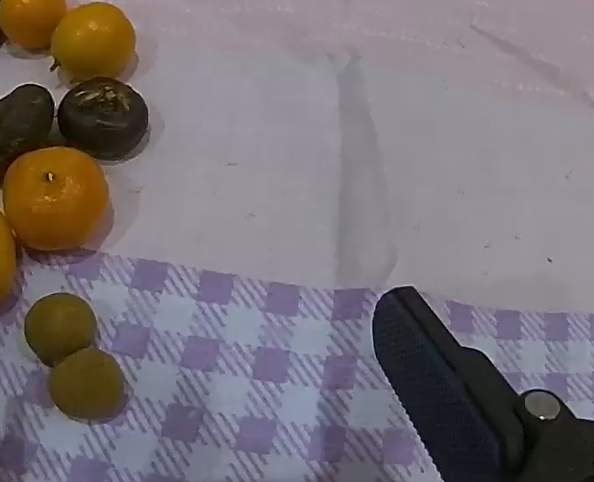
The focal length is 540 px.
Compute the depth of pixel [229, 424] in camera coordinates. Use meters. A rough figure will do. Depth: 0.18 m.
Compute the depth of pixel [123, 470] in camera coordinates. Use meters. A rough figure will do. Depth: 0.16 m.
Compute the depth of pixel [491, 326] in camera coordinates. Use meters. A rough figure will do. Depth: 0.21 m.
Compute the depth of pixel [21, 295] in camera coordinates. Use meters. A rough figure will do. Depth: 0.18 m.
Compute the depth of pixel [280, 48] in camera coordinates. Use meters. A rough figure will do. Depth: 0.26 m.
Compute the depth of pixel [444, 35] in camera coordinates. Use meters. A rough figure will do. Depth: 0.28 m.
